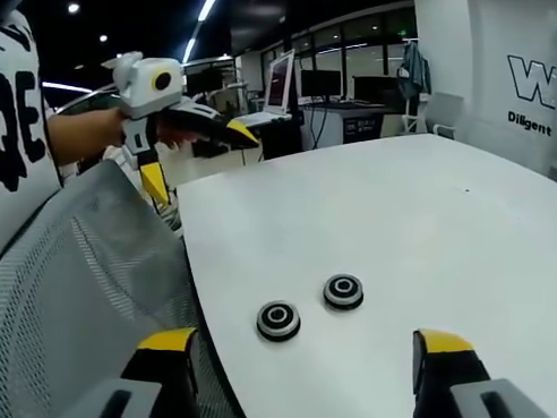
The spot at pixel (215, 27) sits 3434mm from the camera.
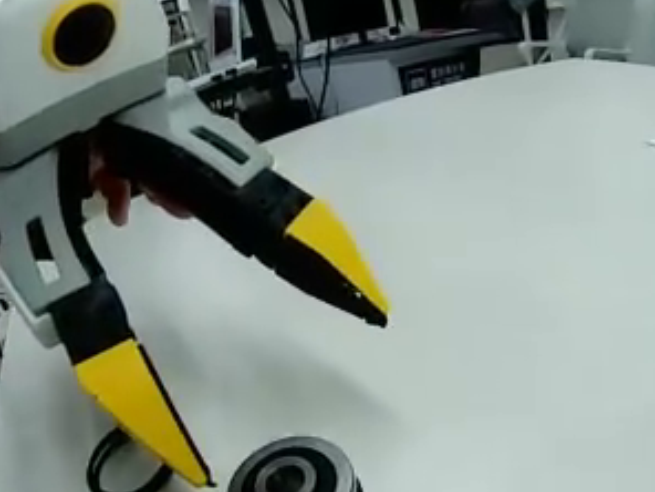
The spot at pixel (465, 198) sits 335mm from the camera.
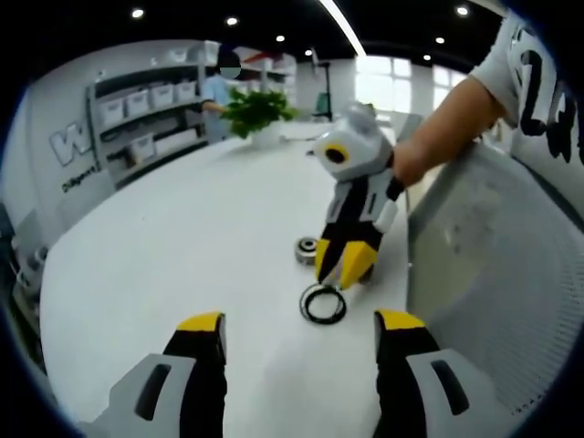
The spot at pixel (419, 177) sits 222mm from the camera.
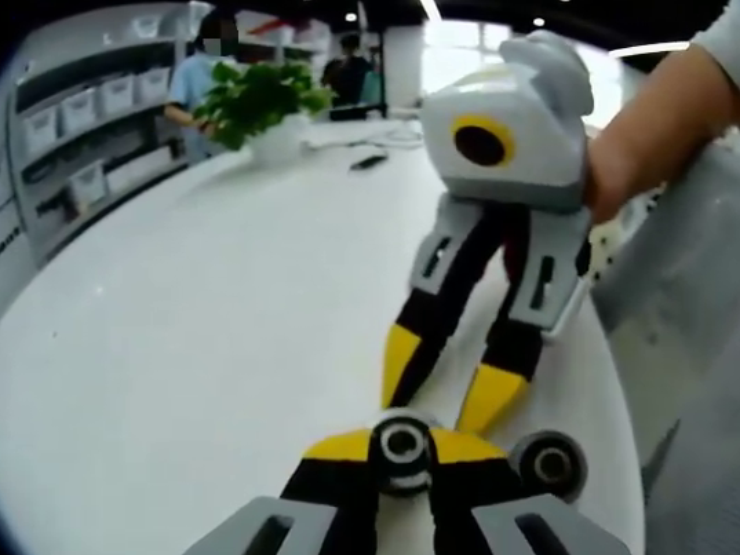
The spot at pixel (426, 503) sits 103mm from the camera.
